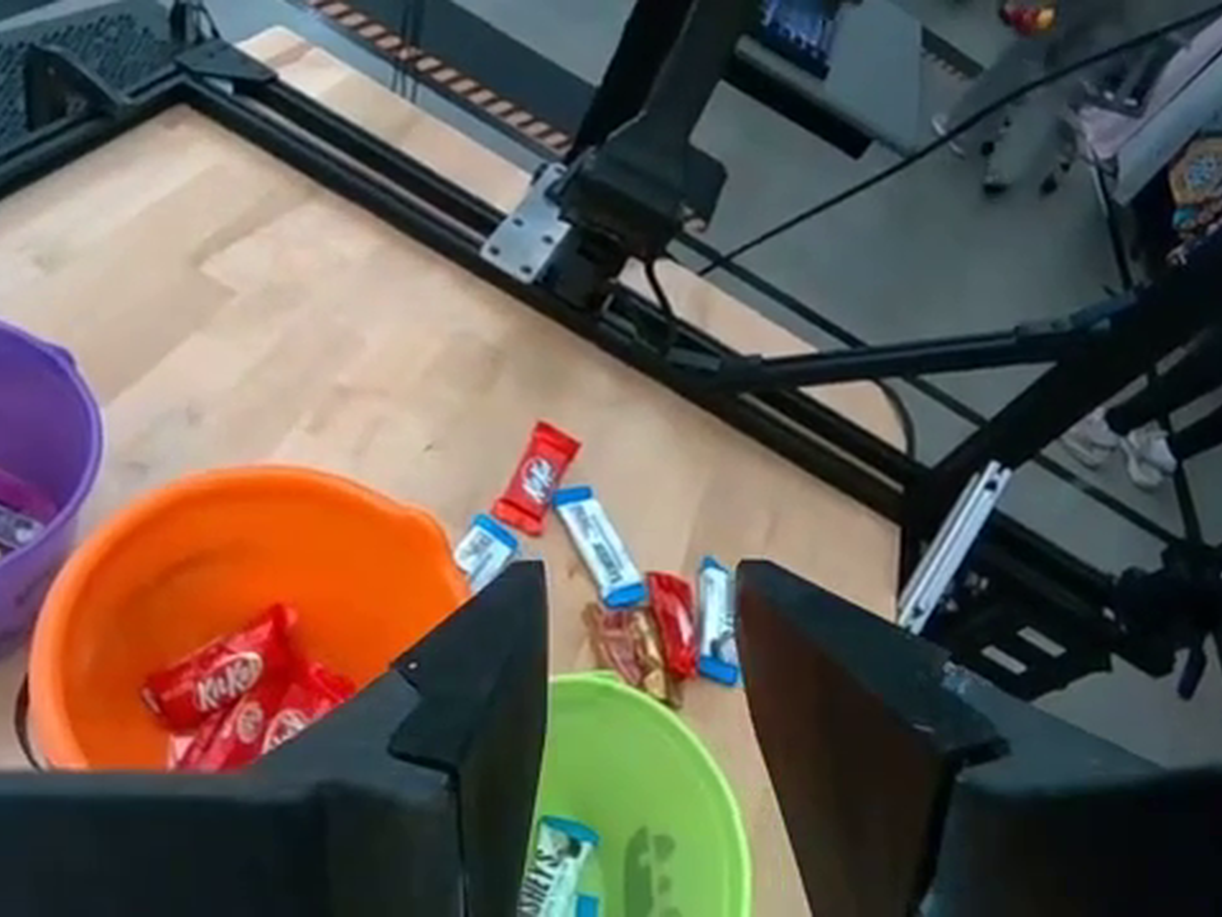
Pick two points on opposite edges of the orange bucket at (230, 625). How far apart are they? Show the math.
Actual span ≈ 16.1 cm
Edges: (31, 739), (391, 499)
Span in the image = √((391 - 31)² + (739 - 499)²) = 433 px
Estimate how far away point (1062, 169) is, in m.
4.237
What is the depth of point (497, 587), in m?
0.097
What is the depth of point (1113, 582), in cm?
77.7
